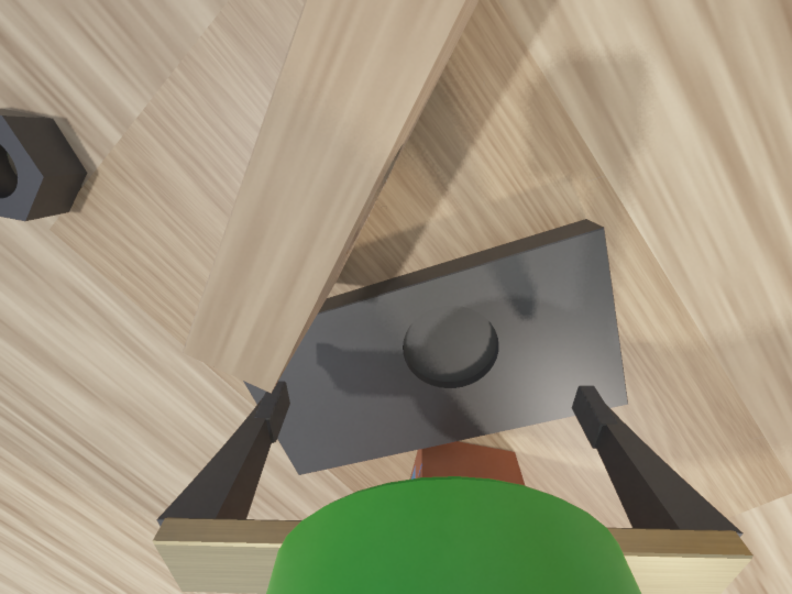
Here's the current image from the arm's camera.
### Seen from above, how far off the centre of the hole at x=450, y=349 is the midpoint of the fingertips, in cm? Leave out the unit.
1

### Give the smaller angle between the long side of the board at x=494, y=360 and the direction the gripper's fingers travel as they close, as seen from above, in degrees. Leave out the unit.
19

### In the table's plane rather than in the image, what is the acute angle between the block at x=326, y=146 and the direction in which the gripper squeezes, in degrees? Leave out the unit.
62

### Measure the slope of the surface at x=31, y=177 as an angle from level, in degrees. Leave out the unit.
0

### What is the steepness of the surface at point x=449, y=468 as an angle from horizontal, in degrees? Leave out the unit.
90

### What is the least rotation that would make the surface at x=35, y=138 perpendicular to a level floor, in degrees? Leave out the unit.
0

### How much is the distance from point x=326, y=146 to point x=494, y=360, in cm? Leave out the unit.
12

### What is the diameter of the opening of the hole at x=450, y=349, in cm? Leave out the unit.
4

